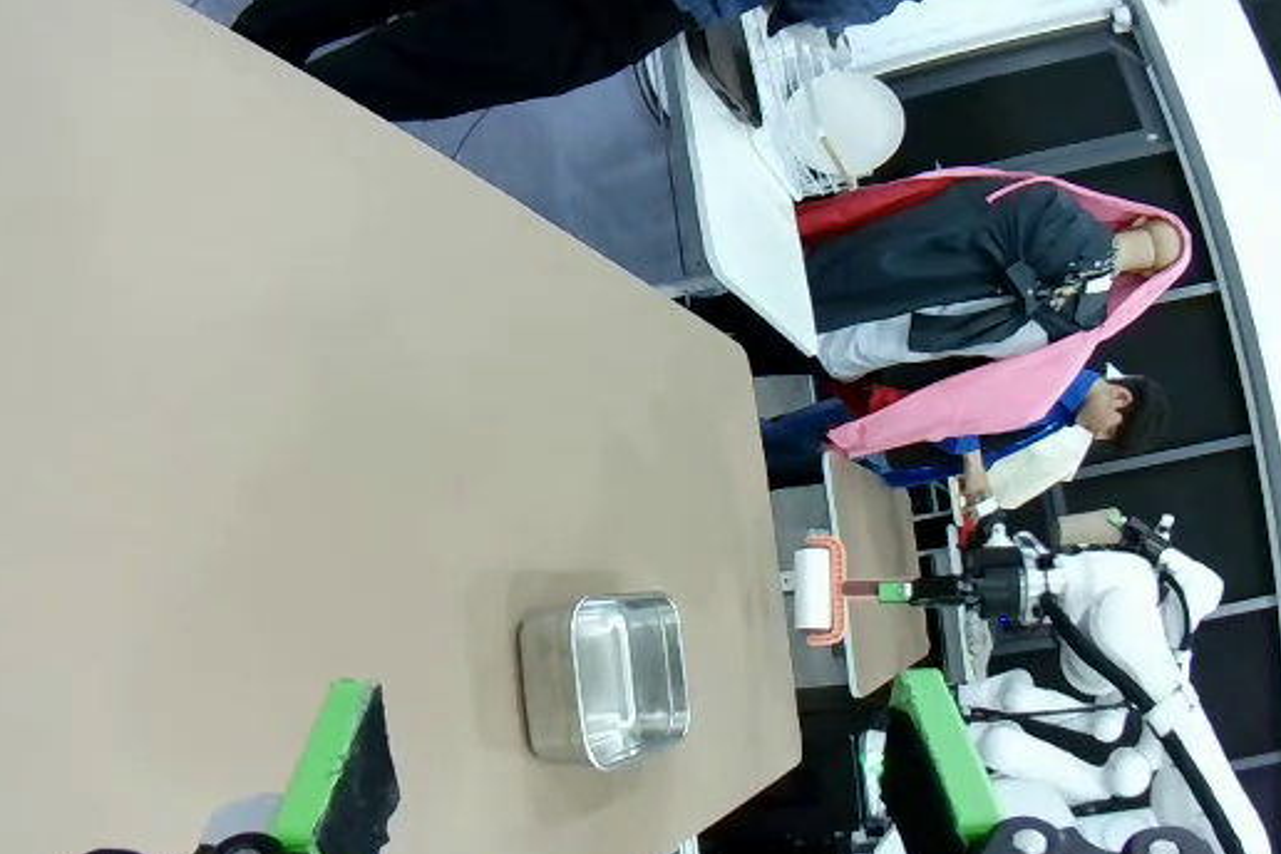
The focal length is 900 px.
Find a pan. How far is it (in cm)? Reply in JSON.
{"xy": [606, 678], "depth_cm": 67.2}
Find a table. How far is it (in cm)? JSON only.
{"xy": [132, 408], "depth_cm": 38.9}
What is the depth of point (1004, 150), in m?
4.618
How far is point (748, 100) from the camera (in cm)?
154.4
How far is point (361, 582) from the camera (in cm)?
51.4
